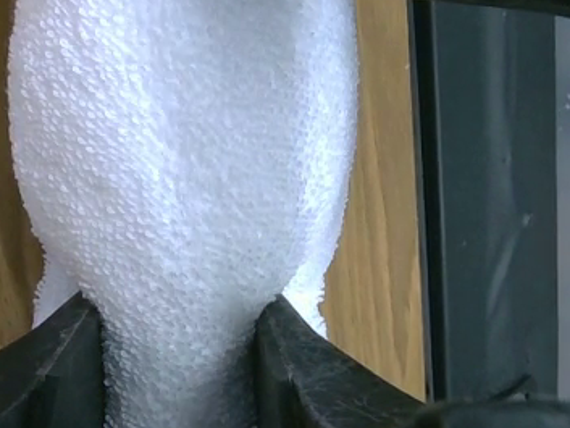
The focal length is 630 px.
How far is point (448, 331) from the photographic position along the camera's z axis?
11.94 inches

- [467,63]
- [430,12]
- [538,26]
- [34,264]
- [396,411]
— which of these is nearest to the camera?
[396,411]

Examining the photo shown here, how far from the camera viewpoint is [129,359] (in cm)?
11.5

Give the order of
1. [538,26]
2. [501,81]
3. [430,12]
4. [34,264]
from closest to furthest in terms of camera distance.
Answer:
1. [34,264]
2. [430,12]
3. [501,81]
4. [538,26]

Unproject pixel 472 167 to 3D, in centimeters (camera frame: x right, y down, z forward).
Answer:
(8.7, -2.2, 30.9)

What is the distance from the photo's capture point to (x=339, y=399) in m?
0.08

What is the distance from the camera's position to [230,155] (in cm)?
10.7

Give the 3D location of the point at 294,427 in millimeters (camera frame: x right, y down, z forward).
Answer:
(1, 24, 71)

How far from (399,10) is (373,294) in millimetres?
114

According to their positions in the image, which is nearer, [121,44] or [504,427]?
[504,427]

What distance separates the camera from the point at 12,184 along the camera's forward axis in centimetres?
14.0

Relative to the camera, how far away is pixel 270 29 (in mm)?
104

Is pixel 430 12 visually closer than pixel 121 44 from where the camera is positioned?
No

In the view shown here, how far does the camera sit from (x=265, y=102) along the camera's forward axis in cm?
10.6

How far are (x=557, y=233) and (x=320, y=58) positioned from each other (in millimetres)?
326

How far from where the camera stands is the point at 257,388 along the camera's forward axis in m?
0.12

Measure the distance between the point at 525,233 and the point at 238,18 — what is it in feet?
0.96

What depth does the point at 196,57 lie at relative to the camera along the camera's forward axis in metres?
0.10

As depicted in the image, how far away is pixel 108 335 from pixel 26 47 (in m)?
0.05

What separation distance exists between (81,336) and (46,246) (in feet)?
0.07

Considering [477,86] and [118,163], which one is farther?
[477,86]

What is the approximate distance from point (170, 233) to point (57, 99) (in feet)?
0.10

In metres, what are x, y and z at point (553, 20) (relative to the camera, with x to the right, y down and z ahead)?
(0.146, -0.107, 0.368)
